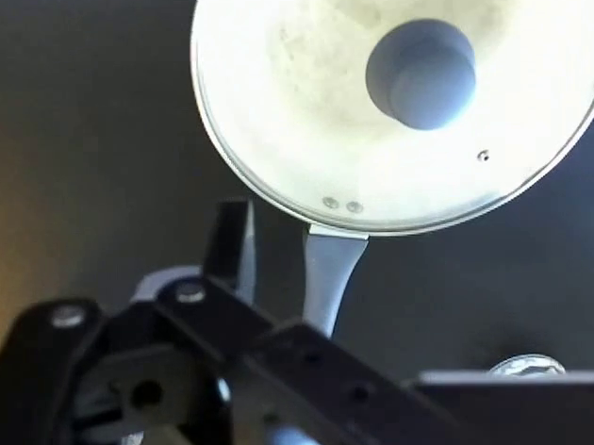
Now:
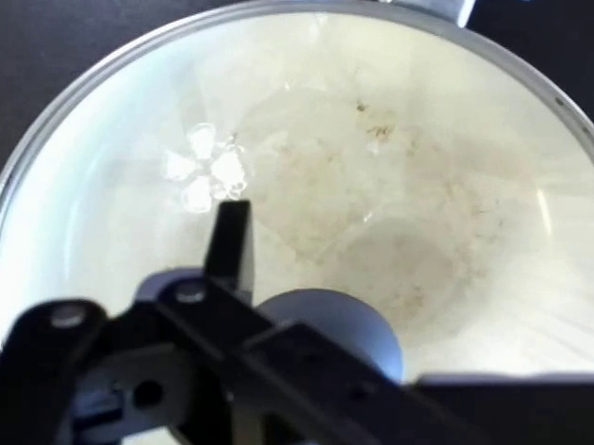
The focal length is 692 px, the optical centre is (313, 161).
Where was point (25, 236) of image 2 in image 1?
[214, 4]
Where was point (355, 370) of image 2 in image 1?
on the gripper
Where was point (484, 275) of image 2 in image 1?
[503, 23]
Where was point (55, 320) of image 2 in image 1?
on the gripper
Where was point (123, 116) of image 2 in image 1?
out of view
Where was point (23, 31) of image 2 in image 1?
out of view
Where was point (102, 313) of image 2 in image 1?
on the gripper
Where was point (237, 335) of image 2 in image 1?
on the gripper
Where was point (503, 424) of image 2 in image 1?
on the gripper
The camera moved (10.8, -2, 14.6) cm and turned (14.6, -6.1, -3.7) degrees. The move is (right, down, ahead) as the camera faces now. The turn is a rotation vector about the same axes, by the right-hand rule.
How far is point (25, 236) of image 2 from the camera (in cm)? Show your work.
In image 1: (214, 4)
Lens distortion: small
Without the rotation = (214, 4) rotated by (-14.6, 6.1, 3.7) degrees = (295, 180)
Shift in x = 295 - 25 = 270 px
Pixels from centre = 295 - 313 = -18 px
Depth = (focal length × move right - pixels from centre × move ahead) / shift = (692 × 10.8 - (-18) × 14.6) / 270 = (7473.6 - (-262.8)) / 270 = 7736.4 / 270 = 28.7 cm
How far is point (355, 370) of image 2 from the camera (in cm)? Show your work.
In image 1: it moves with the camera, so can't triangulate
Depth by eye ≈ 8.9 cm
